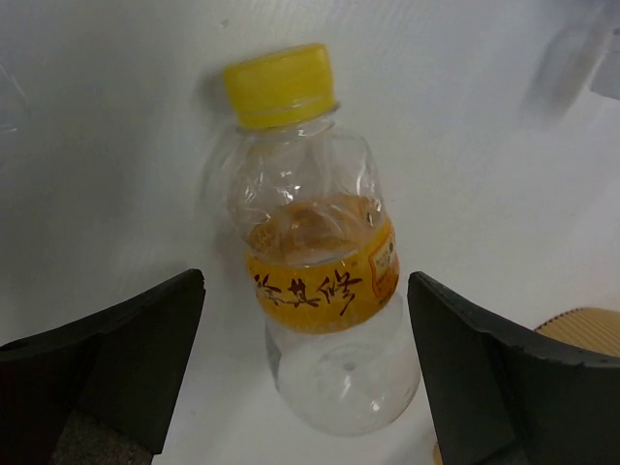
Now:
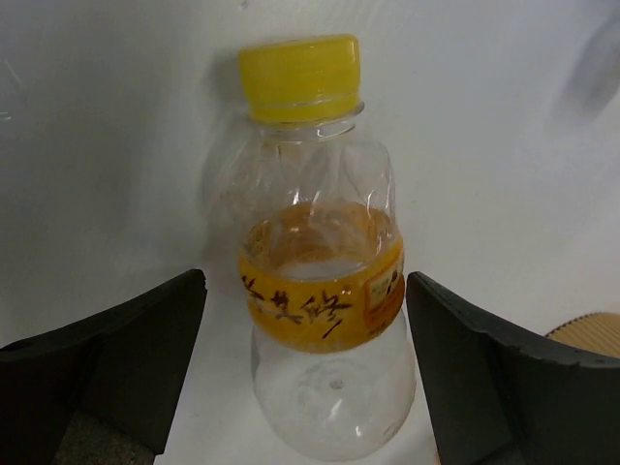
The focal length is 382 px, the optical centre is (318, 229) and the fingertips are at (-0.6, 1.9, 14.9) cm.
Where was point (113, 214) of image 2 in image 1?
[114, 219]
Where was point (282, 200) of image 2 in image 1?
[276, 196]
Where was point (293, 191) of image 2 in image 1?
[285, 188]
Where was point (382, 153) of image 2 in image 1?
[361, 144]
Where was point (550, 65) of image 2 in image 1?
[514, 67]
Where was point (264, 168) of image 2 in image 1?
[257, 170]
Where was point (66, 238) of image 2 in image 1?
[68, 242]
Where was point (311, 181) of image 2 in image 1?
[301, 177]
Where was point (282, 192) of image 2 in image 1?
[275, 189]
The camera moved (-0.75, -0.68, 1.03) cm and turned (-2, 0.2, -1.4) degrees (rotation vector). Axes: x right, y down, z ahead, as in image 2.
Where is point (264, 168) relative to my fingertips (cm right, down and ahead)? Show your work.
In image 1: (257, 170)
Lens distortion: small
With the camera's turn undone = (257, 170) rotated by (2, -0.2, 1.4) degrees = (257, 155)
Disparity in y = 155 - 168 = -13 px
Pixels from centre = 155 - 229 = -74 px
Depth = (focal length * move down - pixels from centre * move ahead) / disparity = (382 * (-0.68) - (-74) * 1.03) / (-13) = (-259.76 - (-76.22)) / (-13) = -183.54 / (-13) = 14.1 cm
Right of the camera = (x - centre x) * depth / focal length = (264 - 318) * 14.1 / 382 = -2.0 cm
Down from the camera = (y - centre y) * depth / focal length = (168 - 229) * 14.1 / 382 = -2.3 cm
From the fingertips = (right, down, depth) - fingertips = (-2.0, -2.3, 14.1) - (-0.6, 1.9, 14.9) = (-1.4, -4.2, -0.8) cm
Between the fingers? no
